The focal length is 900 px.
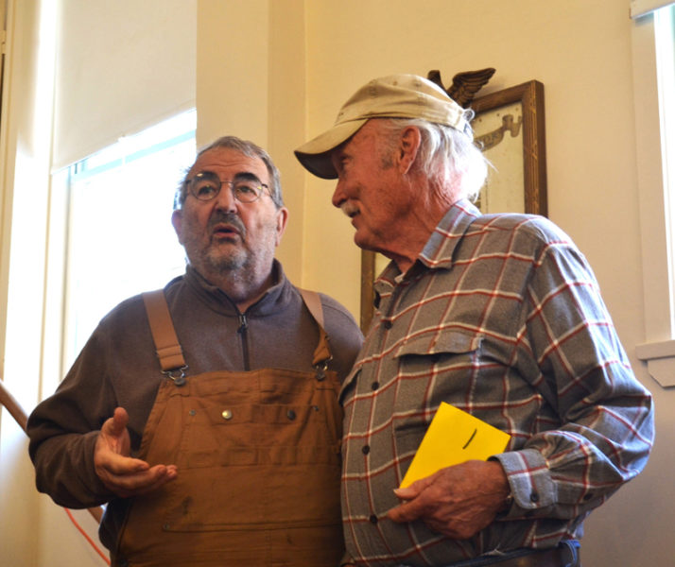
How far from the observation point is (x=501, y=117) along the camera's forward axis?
2.56m

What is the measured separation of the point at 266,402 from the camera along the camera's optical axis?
1.94 m

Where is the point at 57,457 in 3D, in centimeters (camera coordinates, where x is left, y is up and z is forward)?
(61, -38, 193)

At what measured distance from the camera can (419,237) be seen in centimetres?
185

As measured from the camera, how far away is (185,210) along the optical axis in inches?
89.4

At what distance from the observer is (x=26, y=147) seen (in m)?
4.68

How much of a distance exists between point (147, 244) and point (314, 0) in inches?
58.5

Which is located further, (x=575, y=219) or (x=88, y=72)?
(x=88, y=72)

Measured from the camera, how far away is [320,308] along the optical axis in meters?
2.25

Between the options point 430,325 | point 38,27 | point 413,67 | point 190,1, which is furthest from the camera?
point 38,27

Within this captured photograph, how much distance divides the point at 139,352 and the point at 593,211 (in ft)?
3.89

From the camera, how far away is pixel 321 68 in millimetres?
3289

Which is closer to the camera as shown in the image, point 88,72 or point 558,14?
point 558,14

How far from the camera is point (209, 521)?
184 centimetres

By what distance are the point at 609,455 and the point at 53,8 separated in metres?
4.45

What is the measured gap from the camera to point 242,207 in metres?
2.25

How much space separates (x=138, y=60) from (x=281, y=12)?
122 cm

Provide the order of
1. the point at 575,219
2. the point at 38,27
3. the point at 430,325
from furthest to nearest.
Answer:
1. the point at 38,27
2. the point at 575,219
3. the point at 430,325

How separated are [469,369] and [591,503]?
11.6 inches

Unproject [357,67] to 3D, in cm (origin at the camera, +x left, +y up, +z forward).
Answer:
(-7, 76, 314)

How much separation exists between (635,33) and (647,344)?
79 centimetres

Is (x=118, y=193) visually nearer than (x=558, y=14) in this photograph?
No

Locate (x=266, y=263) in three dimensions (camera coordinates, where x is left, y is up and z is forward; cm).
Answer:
(18, 5, 223)
